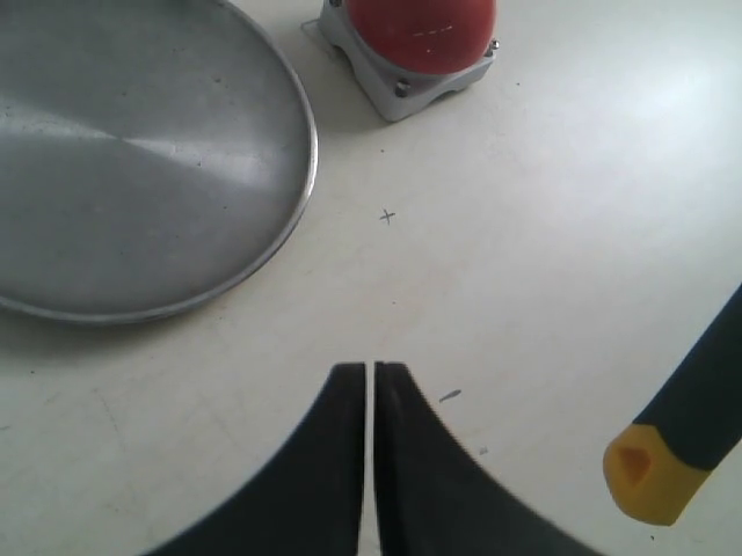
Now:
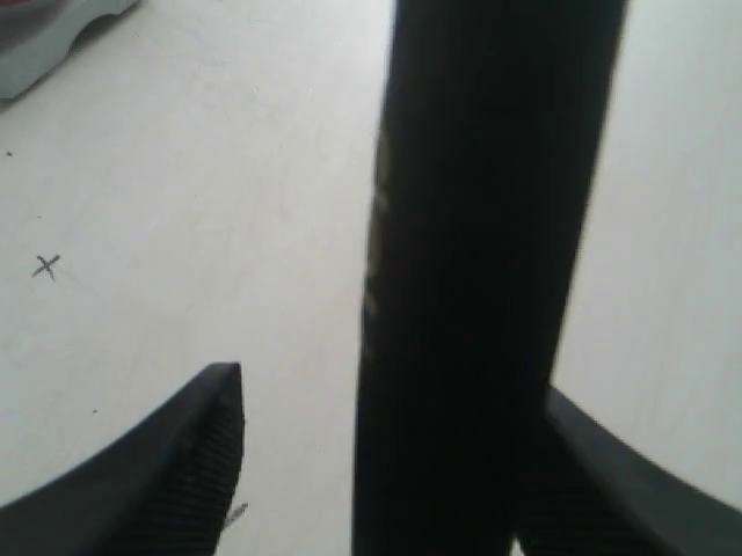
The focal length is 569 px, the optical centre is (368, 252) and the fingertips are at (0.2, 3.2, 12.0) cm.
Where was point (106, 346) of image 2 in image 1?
[406, 269]
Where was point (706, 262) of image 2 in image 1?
out of view
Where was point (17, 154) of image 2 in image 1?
[386, 152]
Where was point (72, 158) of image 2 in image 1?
[412, 163]
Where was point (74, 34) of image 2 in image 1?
[435, 97]
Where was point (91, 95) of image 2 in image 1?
[430, 132]
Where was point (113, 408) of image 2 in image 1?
[403, 302]
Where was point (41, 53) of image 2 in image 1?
[418, 102]
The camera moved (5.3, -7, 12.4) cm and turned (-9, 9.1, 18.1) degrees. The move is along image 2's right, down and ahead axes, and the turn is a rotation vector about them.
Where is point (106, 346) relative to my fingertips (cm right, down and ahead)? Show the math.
Match in image 1: (406, 269)
Lens distortion: small
Without the rotation = (406, 269) rotated by (9, -9.1, -18.1) degrees = (306, 182)
Shift in x = 306 - 106 = 200 px
Pixels from centre = 306 - 368 = -62 px
Depth = (focal length * move right - pixels from centre * move ahead) / shift = (569 * 5.3 - (-62) * 12.4) / 200 = (3015.7 - (-768.8)) / 200 = 3784.5 / 200 = 18.9 cm
Right of the camera = (x - centre x) * depth / focal length = (106 - 368) * 18.9 / 569 = -8.7 cm
Down from the camera = (y - centre y) * depth / focal length = (346 - 252) * 18.9 / 569 = 3.1 cm
From the fingertips = (right, down, depth) - fingertips = (-8.7, 3.1, 18.9) - (0.2, 3.2, 12.0) = (-8.9, -0.1, 6.9) cm
Between the fingers? no
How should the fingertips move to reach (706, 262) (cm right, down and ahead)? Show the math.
Match in image 1: out of view, so can't triangulate
Depth by eye ~ 29.8 cm
Right of the camera ~ 17.4 cm
Down from the camera ~ 0.5 cm
From the fingertips = (right, down, depth) - fingertips = (17.4, 0.5, 29.8) - (0.2, 3.2, 12.0) = (17.2, -2.7, 17.8) cm
Between the fingers? no
